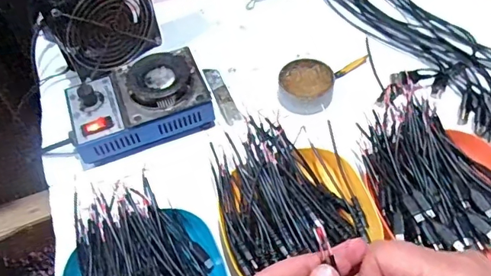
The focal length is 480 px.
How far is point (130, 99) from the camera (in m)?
0.501
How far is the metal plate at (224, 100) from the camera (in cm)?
57.0
